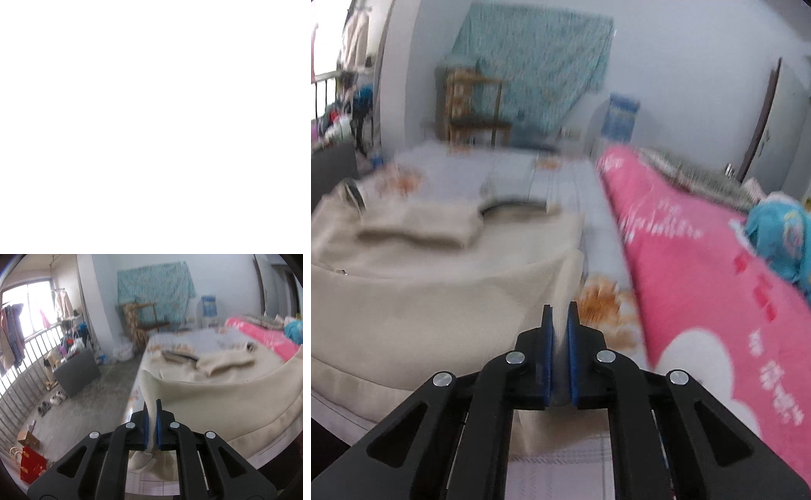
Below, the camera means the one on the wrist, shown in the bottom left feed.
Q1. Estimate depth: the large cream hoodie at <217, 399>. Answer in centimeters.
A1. 15.6 centimeters

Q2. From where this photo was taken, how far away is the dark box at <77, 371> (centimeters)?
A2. 118.5 centimeters

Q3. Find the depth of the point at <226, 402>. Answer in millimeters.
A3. 152 millimeters

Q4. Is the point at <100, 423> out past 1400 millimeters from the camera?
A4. no

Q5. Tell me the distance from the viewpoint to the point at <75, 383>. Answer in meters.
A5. 1.190 meters

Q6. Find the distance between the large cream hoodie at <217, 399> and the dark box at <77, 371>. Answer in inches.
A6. 56.2 inches

